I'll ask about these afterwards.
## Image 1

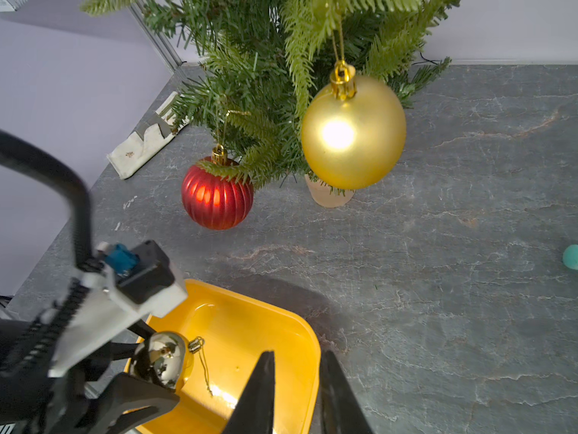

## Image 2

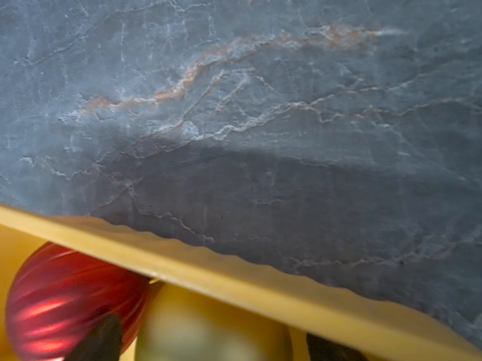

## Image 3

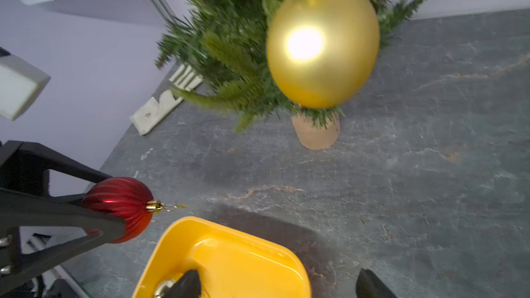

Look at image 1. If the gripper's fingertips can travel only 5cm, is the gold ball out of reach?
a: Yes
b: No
a
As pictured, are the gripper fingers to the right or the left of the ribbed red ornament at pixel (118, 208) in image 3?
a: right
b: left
a
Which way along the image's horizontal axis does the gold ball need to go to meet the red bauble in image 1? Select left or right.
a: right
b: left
b
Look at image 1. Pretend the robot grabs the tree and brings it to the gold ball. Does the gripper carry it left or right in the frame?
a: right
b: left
a
